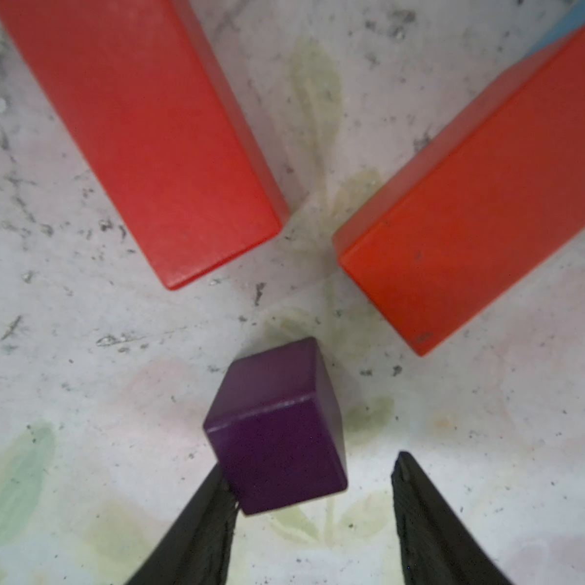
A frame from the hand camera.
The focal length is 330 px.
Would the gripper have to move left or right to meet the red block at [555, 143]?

Right

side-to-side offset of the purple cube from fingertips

10 mm left

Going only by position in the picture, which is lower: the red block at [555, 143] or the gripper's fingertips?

The gripper's fingertips

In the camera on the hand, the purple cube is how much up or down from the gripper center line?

23 mm up

